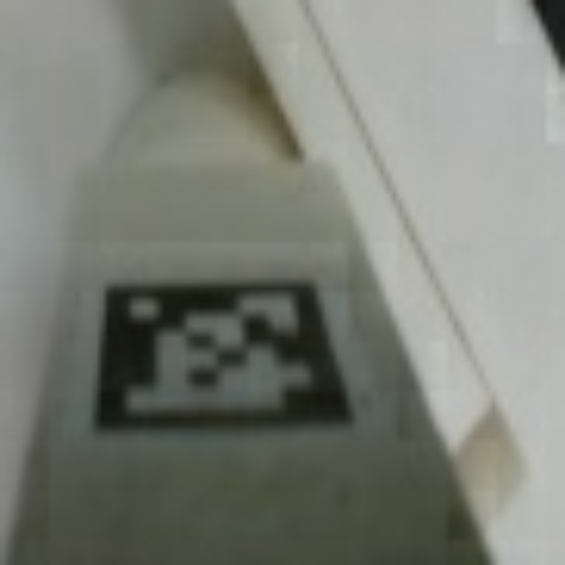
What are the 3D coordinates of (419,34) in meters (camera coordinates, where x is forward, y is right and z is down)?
(0.120, 0.016, -0.017)

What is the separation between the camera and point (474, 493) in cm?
13.0

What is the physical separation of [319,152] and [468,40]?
1.9 cm

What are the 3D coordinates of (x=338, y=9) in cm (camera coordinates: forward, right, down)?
(11.8, 0.7, -1.8)

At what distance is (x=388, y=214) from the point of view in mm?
124

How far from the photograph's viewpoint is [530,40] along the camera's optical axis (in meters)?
0.121

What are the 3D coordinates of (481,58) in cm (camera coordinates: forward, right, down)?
(12.1, 2.4, -1.5)

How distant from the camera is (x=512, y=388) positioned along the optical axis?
128 millimetres

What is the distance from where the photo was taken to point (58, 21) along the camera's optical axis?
14.0 centimetres

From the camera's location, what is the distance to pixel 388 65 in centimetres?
12.0

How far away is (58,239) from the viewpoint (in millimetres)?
145

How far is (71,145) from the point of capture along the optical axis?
14.3cm

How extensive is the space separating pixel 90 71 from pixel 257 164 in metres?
0.034

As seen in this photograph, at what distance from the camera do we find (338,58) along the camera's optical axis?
0.119m
